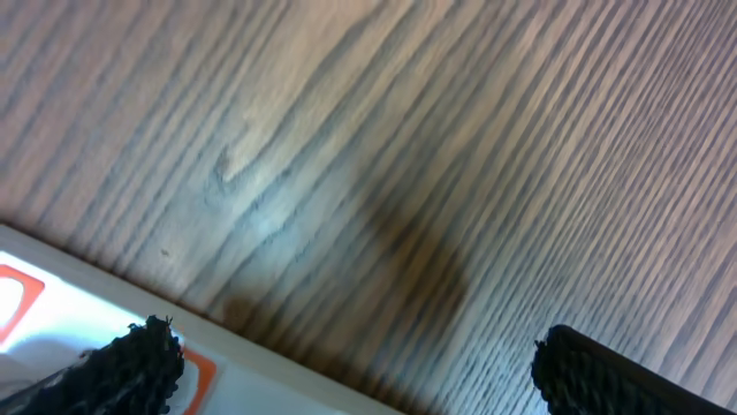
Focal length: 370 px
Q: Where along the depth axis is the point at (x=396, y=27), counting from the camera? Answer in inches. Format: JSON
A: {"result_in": 5.1}
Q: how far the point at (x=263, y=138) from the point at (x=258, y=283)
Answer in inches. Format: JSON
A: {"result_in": 1.9}
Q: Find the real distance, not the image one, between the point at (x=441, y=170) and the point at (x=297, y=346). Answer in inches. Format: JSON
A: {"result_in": 3.1}
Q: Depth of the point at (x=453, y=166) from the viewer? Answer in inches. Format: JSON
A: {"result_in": 5.1}
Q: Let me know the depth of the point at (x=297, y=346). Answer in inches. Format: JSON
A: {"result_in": 5.0}
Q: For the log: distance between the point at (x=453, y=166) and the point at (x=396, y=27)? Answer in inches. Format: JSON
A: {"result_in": 2.1}
